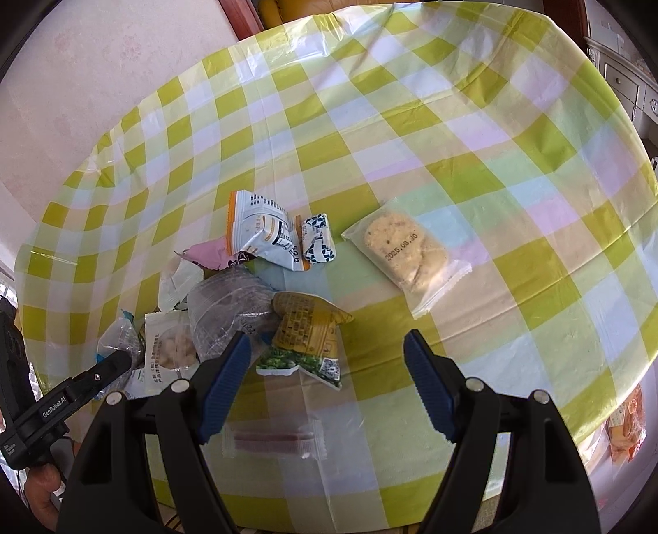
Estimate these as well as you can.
The yellow-green packet at 306,336 or the white-and-orange packet at 263,229, farther from camera?
(A) the white-and-orange packet (B) the yellow-green packet
A
In the real world, how wide is the small dark-patterned packet at 317,244?
(A) 1.2 centimeters (B) 2.2 centimeters
B
Which has the larger distance to the camera, the red strip at 273,443 or the small dark-patterned packet at 317,244?
(A) the small dark-patterned packet (B) the red strip
A
